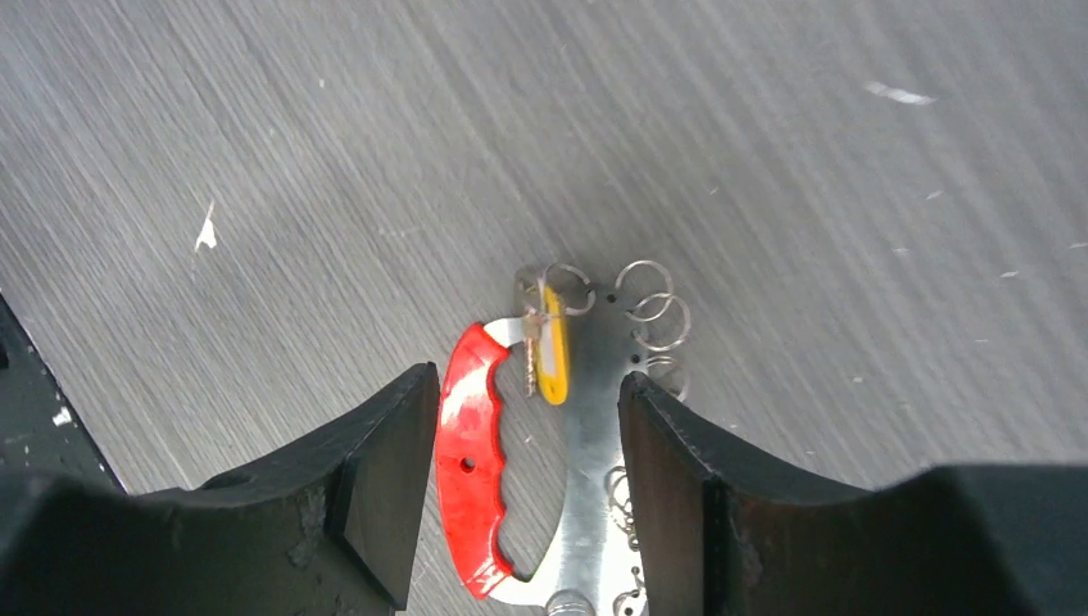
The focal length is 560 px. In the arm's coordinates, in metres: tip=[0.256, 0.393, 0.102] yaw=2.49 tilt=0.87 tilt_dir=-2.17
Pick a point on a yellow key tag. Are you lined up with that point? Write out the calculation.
Yellow key tag: at (553, 349)
Spot straight below the gripper: (539, 360)
Gap right in the image: about 0.006 m
Gap up in the image: about 0.004 m
Image right, in the arm's axes = (cos(yaw), sin(yaw)) = (cos(2.49), sin(2.49)) = (-0.795, 0.606)
Image up, in the arm's axes = (-sin(yaw), cos(yaw)) = (-0.606, -0.795)
Move = gap right * image right + gap up * image up = 0.006 * (-0.795, 0.606) + 0.004 * (-0.606, -0.795) = (-0.007, 0.000) m
New position = tip + move = (0.256, 0.393) + (-0.007, 0.000) = (0.249, 0.393) m
Length of the move = sqrt((-0.007)^2 + 0.000^2) = 0.007 m
Lined up (within 0.02 m)? 0.007 < 0.02, so yes
